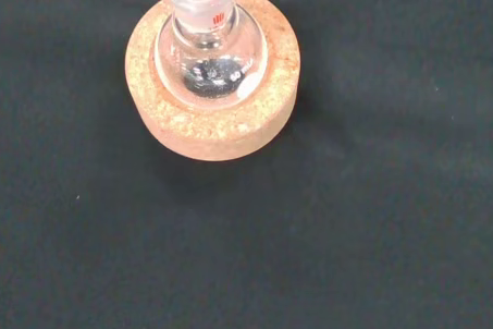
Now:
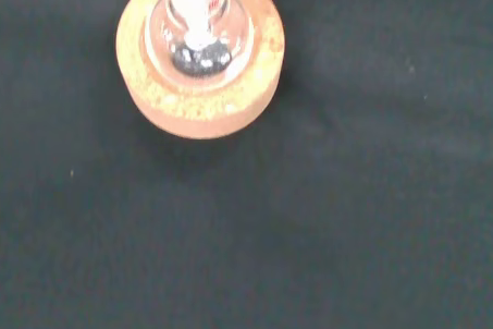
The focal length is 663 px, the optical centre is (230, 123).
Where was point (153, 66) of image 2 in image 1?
[163, 85]
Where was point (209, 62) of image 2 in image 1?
[221, 81]
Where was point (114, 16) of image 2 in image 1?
[124, 36]
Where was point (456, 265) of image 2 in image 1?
[490, 297]
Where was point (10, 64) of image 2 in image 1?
[17, 86]
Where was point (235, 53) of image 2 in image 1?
[247, 71]
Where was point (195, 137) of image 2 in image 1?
[207, 158]
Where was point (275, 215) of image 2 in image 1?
[292, 242]
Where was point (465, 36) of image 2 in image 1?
[492, 55]
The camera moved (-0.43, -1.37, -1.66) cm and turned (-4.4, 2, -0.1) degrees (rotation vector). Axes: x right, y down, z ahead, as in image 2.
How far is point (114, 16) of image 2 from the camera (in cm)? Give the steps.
In image 1: (124, 36)
Lens distortion: small
Corrected for the turn = (124, 36) rotated by (4.4, -2, 0.1) degrees = (99, -17)
Parallax in y = -17 - 16 = -33 px
Pixels from centre = -17 - 123 = -140 px
Depth = (focal length * move down - pixels from centre * move ahead) / parallax = (663 * (-1.37) - (-140) * (-1.66)) / (-33) = (-908.31 - 232.4) / (-33) = -1140.71 / (-33) = 34.6 cm
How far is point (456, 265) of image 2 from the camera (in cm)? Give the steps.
In image 1: (490, 297)
Lens distortion: small
Corrected for the turn = (490, 297) rotated by (4.4, -2, 0.1) degrees = (459, 242)
Parallax in y = 242 - 265 = -23 px
Pixels from centre = 242 - 123 = 119 px
Depth = (focal length * move down - pixels from centre * move ahead) / parallax = (663 * (-1.37) - 119 * (-1.66)) / (-23) = (-908.31 - (-197.54)) / (-23) = -710.77 / (-23) = 30.9 cm
